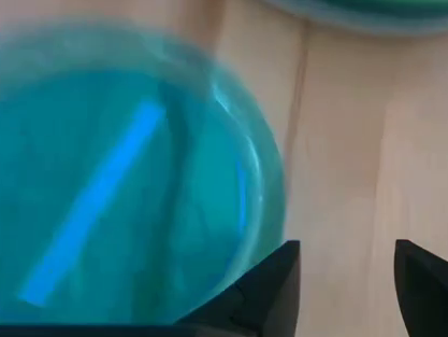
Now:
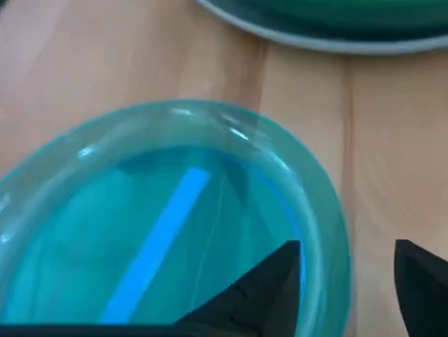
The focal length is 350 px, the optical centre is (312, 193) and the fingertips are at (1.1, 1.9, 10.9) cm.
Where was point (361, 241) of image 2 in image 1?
[292, 199]
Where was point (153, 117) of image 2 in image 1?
[102, 37]
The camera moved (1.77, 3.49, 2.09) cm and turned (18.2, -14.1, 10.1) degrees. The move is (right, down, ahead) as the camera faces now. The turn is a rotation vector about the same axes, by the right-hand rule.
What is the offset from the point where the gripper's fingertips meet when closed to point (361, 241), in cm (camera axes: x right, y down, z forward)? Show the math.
Match in image 1: (292, 199)
Lens distortion: small
Corrected for the turn = (292, 199) rotated by (-18.2, 14.1, -10.1) degrees = (393, 312)
Shift in y = 312 − 241 = 71 px
Pixels from centre = 312 − 193 = 119 px
Depth = (focal length × move down − pixels from centre × move ahead) / shift = (350 × 3.49 − 119 × 2.09) / 71 = (1221.5 − 248.71) / 71 = 972.79 / 71 = 13.7 cm
Right of the camera = (x − centre x) × depth / focal length = (361 − 312) × 13.7 / 350 = 1.9 cm
Down from the camera = (y − centre y) × depth / focal length = (241 − 193) × 13.7 / 350 = 1.9 cm
From the fingertips = (right, down, depth) − fingertips = (1.9, 1.9, 13.7) − (1.1, 1.9, 10.9) = (0.8, 0.0, 2.8) cm
Between the fingers? no
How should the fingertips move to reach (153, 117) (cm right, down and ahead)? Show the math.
Match in image 1: (102, 37)
Lens distortion: small
Corrected for the turn = (102, 37) rotated by (-18.2, 14.1, -10.1) degrees = (205, 192)
Shift in y = 192 − 117 = 75 px
Pixels from centre = 192 − 193 = -1 px
Depth = (focal length × move down − pixels from centre × move ahead) / shift = (350 × 3.49 − (-1) × 2.09) / 75 = (1221.5 − (-2.09)) / 75 = 1223.59 / 75 = 16.3 cm
Right of the camera = (x − centre x) × depth / focal length = (153 − 312) × 16.3 / 350 = -7.4 cm
Down from the camera = (y − centre y) × depth / focal length = (117 − 193) × 16.3 / 350 = -3.5 cm
From the fingertips = (right, down, depth) − fingertips = (-7.4, -3.5, 16.3) − (1.1, 1.9, 10.9) = (-8.5, -5.4, 5.4) cm
Between the fingers? no
